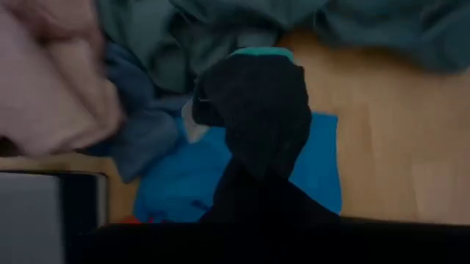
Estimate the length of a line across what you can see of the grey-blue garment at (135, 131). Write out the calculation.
Real span ≈ 12.5 cm
Edge pixels: (125, 182), (147, 76)
Span in the image = √((147 - 125)² + (182 - 76)²) = 108 px
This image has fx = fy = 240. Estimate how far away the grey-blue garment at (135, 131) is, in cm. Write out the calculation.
Depth = focal length × real span / span in the image = 240 × 12.5 / 108 = 27.8 cm
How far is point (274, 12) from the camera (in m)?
0.237
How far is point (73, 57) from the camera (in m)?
0.234
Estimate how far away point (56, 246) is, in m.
0.200
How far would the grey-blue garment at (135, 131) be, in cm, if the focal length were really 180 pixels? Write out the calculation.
Depth = focal length × real span / span in the image = 180 × 12.5 / 108 = 20.8 cm
